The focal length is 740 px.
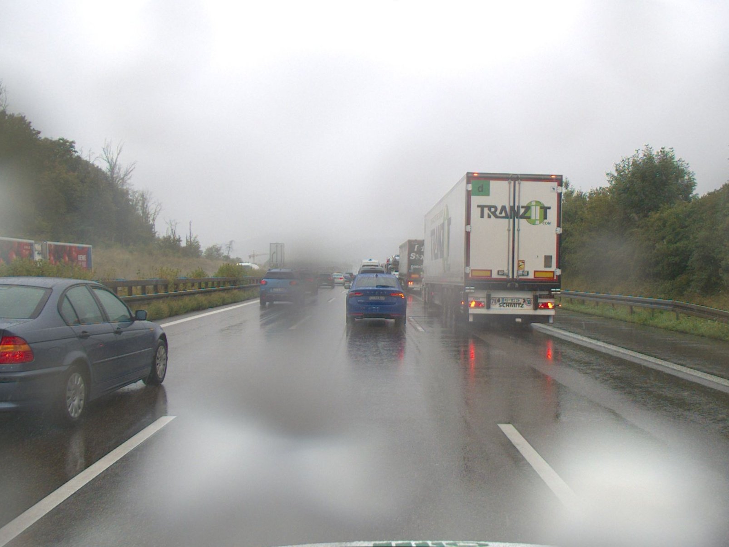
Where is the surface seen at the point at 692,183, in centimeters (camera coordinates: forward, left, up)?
(3576, -1622, 424)

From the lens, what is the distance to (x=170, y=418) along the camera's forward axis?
784cm

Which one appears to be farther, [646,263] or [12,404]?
[646,263]

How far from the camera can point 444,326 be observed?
19442 millimetres

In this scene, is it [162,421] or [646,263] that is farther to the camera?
[646,263]

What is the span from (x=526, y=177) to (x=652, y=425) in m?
12.6

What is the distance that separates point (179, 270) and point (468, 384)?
46.6ft

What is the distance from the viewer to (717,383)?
10526mm

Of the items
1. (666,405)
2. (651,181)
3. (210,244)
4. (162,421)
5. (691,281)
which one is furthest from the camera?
(210,244)

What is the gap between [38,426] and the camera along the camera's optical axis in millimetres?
6388

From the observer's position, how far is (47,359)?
21.1 feet

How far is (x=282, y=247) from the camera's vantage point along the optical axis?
212ft

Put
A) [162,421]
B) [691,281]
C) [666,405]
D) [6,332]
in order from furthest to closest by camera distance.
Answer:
[691,281], [666,405], [162,421], [6,332]

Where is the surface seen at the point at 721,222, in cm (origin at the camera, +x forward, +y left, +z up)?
(2664, -1318, 179)

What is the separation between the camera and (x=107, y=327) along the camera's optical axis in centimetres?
812

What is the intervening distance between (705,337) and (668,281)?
508 inches

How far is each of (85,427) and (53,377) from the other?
0.53 metres

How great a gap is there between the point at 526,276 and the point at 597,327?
2197 mm

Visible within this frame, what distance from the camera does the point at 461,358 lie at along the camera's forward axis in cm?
1934

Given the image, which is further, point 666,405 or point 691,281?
point 691,281

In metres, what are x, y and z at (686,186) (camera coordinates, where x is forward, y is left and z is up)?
(36.18, -16.09, 4.15)

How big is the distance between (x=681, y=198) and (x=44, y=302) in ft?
114

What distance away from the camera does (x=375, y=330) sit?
66.8ft
